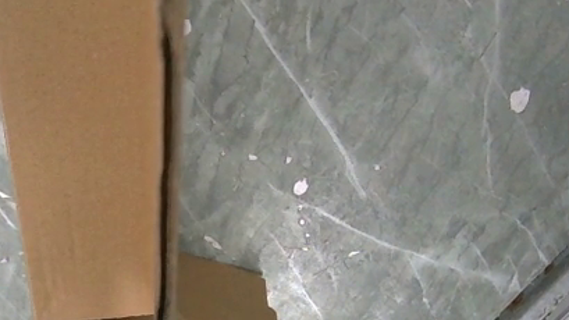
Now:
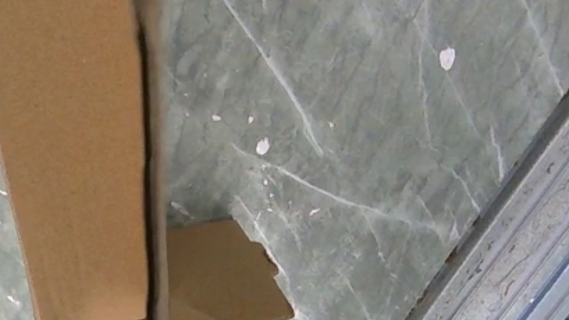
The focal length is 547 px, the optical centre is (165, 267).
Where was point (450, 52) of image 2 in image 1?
[523, 93]
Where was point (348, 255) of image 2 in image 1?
[389, 298]
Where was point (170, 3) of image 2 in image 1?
[208, 44]
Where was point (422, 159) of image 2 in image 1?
[480, 206]
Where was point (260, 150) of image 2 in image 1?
[298, 191]
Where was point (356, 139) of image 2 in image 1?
[405, 183]
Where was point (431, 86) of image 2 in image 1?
[498, 130]
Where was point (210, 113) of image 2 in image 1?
[247, 152]
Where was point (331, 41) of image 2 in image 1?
[382, 81]
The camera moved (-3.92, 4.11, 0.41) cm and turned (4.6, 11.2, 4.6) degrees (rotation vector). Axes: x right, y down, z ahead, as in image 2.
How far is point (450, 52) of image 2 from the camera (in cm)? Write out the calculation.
Match in image 1: (523, 93)
Lens distortion: small
With the camera's turn undone = (523, 93) rotated by (-4.6, -11.2, -4.6) degrees = (369, 134)
Disparity in y = 134 - 52 = 82 px
Pixels from centre = 134 - 267 = -133 px
Depth = (focal length * move down - pixels from centre * move ahead) / disparity = (547 * 4.11 - (-133) * 0.41) / 82 = (2248.17 - (-54.53)) / 82 = 2302.7 / 82 = 28.1 cm
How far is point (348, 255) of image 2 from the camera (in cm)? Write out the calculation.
Match in image 1: (389, 298)
Lens distortion: small
With the camera's turn undone = (389, 298) rotated by (-4.6, -11.2, -4.6) degrees = (276, 326)
Disparity in x = 276 - 348 = -72 px
Pixels from centre = 276 - 165 = 111 px
Depth = (focal length * move right - pixels from centre * move ahead) / disparity = (547 * (-3.92) - 111 * 0.41) / (-72) = (-2144.24 - 45.51) / (-72) = -2189.75 / (-72) = 30.4 cm
